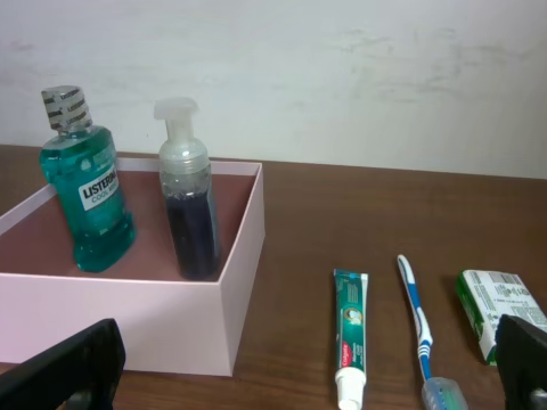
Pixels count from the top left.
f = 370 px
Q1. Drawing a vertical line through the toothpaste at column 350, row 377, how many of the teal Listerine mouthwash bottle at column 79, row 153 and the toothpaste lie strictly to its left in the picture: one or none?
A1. one

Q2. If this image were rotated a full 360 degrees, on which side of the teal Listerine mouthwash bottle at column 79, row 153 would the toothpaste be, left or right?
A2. right

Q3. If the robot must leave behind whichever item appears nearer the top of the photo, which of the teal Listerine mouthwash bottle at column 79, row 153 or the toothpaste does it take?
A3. the toothpaste

